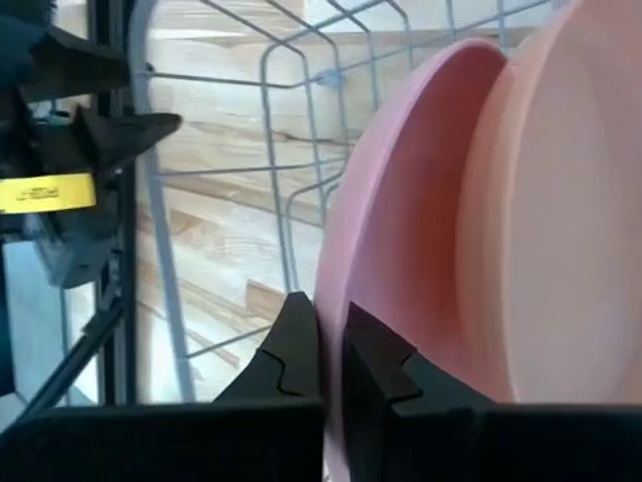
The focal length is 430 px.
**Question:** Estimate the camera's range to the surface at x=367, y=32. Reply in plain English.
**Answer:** The surface at x=367, y=32 appears at a camera distance of 29.8 cm.

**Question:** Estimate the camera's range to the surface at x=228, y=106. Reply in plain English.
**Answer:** The surface at x=228, y=106 appears at a camera distance of 37.8 cm.

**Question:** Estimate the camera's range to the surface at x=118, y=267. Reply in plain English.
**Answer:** The surface at x=118, y=267 appears at a camera distance of 48.7 cm.

